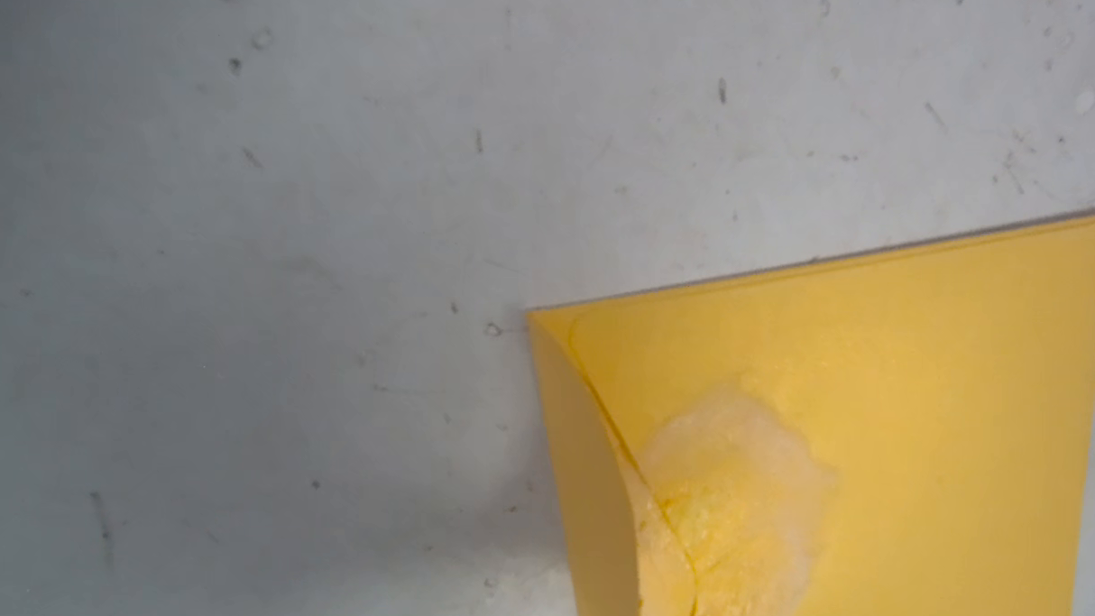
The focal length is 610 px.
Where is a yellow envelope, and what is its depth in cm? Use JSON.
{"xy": [819, 434], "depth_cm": 11.6}
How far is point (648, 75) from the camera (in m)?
0.094
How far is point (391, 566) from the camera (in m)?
0.109
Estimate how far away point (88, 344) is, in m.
0.090
